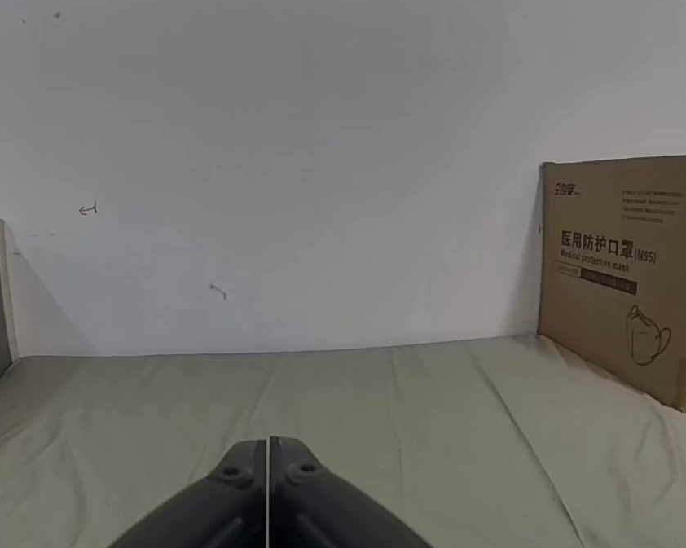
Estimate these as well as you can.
Work out how far pixel x=169, y=98 is from the camera's viewpoint.
1044 mm
Let me know how far beyond pixel x=147, y=121 pixel x=415, y=304 sits along the viewing direction.
213 mm
What's the z-distance of pixel x=421, y=18 from the camera?
1131 mm
How far does the camera sit from pixel x=472, y=151?
1219 mm
Quick sanity check: pixel x=77, y=288 more than 2000 mm out from the camera? (Y/N)
N
What is the distance between the camera and pixel x=412, y=289?
1248 mm
Could you tell me how far apart pixel x=169, y=98 and pixel x=147, y=121 really are?
82 mm
